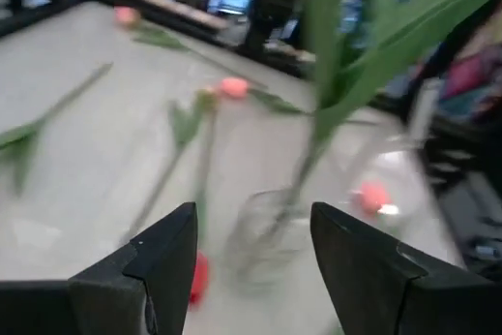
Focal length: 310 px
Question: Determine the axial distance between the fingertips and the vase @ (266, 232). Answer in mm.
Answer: Around 111 millimetres

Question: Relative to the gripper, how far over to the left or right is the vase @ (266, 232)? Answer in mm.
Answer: 21 millimetres to the right

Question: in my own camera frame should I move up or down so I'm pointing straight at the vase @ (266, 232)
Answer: Down

